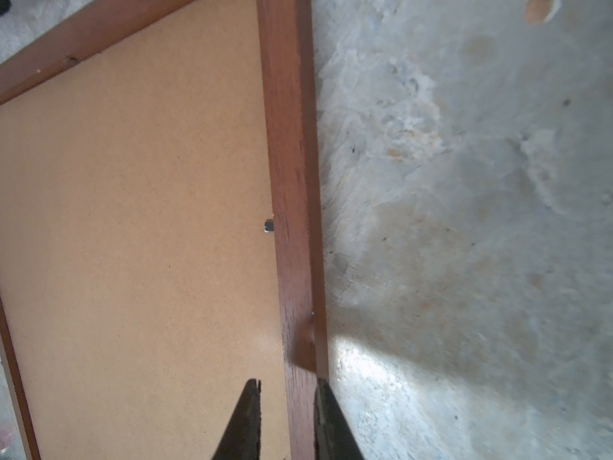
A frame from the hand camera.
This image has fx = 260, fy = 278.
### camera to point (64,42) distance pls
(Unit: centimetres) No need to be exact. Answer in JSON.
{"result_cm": 14}

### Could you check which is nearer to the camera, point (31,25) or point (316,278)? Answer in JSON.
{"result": "point (316,278)"}

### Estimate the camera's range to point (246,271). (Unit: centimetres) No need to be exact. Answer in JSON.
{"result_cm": 12}

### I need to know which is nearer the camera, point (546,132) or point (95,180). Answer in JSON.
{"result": "point (546,132)"}

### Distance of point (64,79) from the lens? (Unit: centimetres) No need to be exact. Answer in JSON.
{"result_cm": 15}

